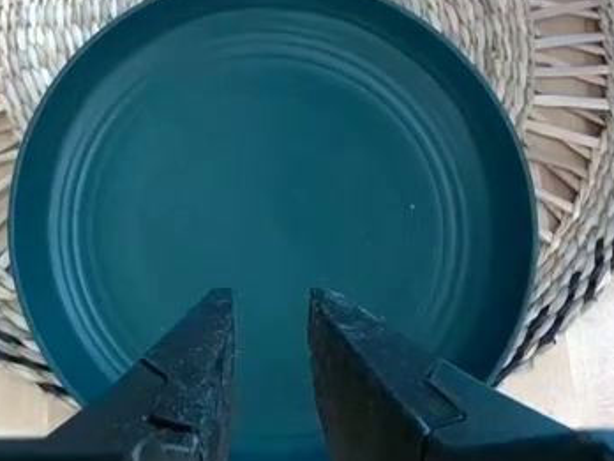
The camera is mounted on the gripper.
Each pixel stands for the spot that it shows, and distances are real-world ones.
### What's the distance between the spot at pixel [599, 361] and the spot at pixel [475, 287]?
7.1 centimetres

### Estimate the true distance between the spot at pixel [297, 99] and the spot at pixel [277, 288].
8.1 centimetres

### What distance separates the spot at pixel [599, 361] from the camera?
26.3 centimetres

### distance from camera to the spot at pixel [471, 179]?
24.4 centimetres

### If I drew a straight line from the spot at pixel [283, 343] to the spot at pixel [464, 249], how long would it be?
8.2 centimetres

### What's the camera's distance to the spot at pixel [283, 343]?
22.9 centimetres

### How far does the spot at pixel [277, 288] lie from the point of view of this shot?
23.4 centimetres

